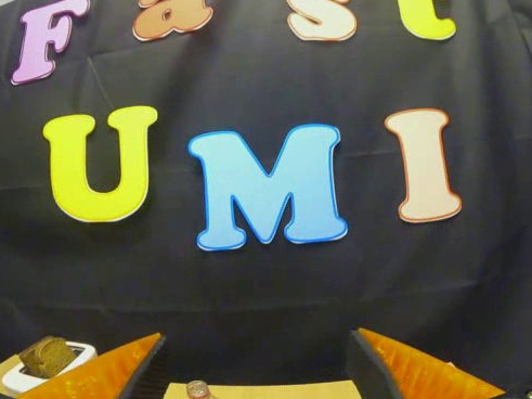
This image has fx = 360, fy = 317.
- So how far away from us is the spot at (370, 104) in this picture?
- 79.2 centimetres
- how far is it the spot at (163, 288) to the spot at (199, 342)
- 18.0 centimetres
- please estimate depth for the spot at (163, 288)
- 78.5 centimetres
